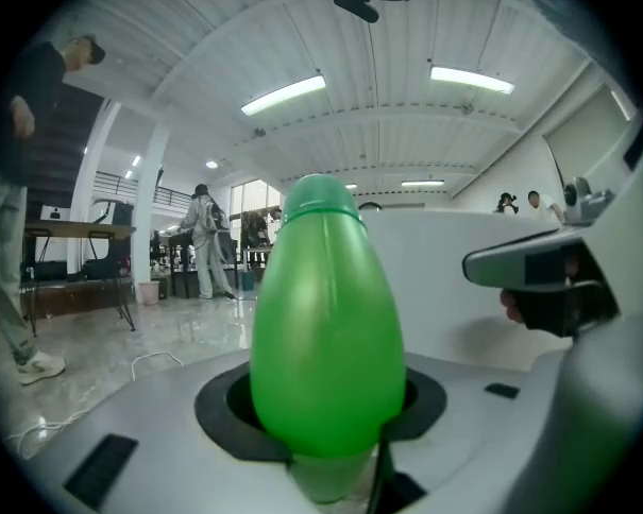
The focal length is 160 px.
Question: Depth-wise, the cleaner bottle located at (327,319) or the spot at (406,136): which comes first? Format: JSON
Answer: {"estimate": "cleaner bottle located at (327,319)"}

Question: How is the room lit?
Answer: The room is brightly lit by long white ceiling lights, with some daylight from windows at the back.

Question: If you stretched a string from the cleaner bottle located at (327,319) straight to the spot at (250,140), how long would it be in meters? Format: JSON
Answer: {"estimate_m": 3.82}

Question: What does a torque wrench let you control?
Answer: How tightly a bolt is turned

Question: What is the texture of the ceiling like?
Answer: The ceiling has a ribbed texture, with long parallel ridges running along it.

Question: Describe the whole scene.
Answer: A wide-angle view shows a large indoor room with a white ceiling and a shiny floor. A green, rounded, bottle-like object stands close to the camera, with pale equipment around it. Several people are in the background, along with tables and white pillars.

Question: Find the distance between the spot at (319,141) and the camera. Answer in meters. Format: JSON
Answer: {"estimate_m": 2.92}

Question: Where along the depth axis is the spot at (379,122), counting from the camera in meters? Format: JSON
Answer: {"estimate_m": 2.31}

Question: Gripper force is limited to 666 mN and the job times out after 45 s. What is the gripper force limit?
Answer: The gripper force limit is 666 mN.

